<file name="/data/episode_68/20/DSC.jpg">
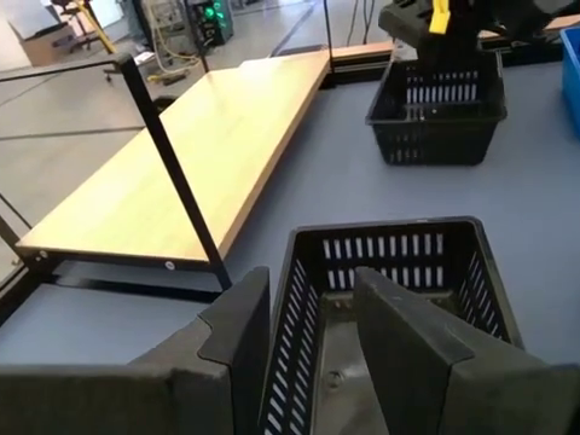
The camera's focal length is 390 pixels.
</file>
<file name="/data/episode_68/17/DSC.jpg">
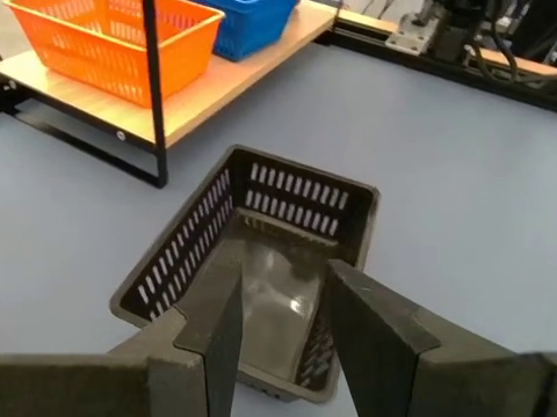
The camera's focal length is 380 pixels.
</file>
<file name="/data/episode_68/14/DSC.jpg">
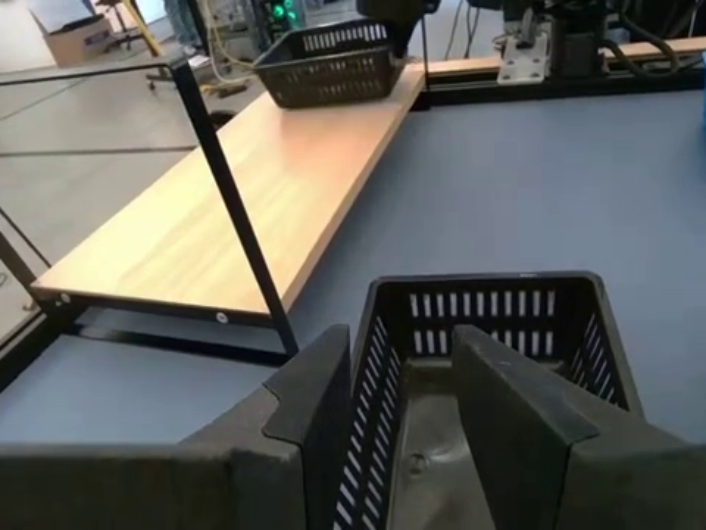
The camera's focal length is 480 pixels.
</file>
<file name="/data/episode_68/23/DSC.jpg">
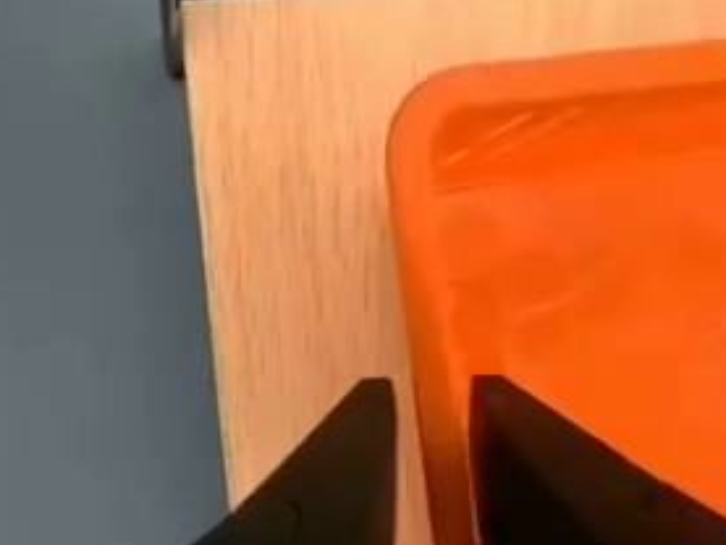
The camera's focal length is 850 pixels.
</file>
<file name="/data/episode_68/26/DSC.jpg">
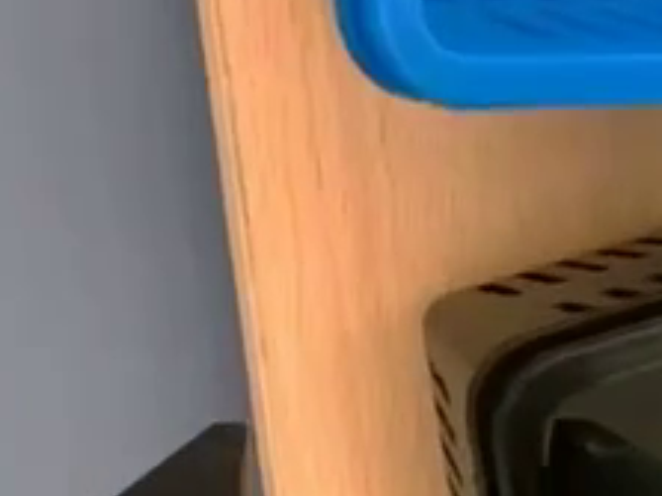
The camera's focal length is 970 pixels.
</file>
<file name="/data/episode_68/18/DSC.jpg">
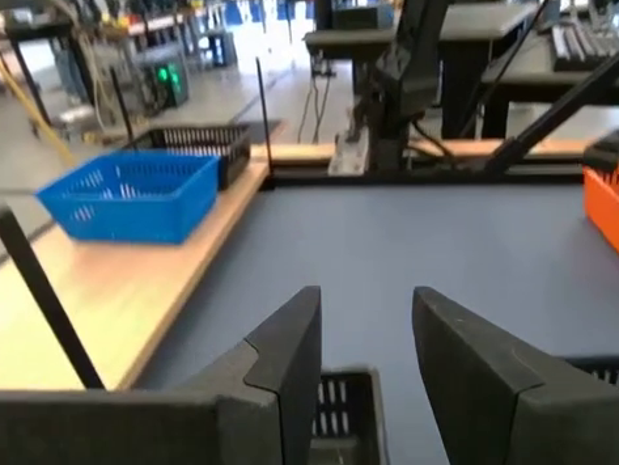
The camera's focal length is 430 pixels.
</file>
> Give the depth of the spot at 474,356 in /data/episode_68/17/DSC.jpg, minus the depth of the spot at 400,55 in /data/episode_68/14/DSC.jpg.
-425 millimeters.
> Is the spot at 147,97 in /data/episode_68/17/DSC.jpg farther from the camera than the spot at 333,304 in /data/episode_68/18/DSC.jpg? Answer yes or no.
No.
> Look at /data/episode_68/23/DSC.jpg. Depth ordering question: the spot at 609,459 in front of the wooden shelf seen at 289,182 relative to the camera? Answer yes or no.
Yes.
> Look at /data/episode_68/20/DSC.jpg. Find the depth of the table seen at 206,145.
402 millimeters.
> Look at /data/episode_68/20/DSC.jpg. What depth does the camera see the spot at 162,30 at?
3777 millimeters.
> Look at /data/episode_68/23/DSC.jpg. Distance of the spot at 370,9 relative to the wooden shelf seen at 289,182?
34 millimeters.
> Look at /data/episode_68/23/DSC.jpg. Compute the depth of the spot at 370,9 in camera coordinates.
148 millimeters.
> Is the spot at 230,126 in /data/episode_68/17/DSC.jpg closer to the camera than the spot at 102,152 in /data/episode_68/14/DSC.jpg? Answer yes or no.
Yes.
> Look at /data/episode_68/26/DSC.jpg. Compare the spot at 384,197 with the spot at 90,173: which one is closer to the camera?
The spot at 384,197.
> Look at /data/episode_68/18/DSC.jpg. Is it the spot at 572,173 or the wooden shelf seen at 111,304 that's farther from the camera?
The spot at 572,173.
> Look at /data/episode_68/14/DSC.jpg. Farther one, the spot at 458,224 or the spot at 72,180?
The spot at 72,180.
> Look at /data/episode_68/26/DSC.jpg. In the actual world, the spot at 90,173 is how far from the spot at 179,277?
27 millimeters.
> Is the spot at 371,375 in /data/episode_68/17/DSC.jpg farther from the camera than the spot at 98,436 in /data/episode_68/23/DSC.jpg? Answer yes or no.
No.
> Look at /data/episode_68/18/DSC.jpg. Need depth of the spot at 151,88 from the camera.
3755 millimeters.
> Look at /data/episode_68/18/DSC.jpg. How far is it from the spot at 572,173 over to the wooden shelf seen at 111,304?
555 millimeters.
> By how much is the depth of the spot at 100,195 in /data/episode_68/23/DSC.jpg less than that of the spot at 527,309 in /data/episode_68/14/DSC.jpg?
54 millimeters.
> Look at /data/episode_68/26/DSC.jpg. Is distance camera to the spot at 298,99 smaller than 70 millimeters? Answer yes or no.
No.
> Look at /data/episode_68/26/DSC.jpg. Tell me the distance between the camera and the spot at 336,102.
144 millimeters.
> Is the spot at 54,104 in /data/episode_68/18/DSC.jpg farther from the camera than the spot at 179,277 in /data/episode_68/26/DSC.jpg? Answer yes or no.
Yes.
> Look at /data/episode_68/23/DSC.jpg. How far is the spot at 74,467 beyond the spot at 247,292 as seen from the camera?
41 millimeters.
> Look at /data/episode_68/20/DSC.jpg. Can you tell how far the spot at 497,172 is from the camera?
347 millimeters.
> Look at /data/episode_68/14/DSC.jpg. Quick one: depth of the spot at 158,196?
407 millimeters.
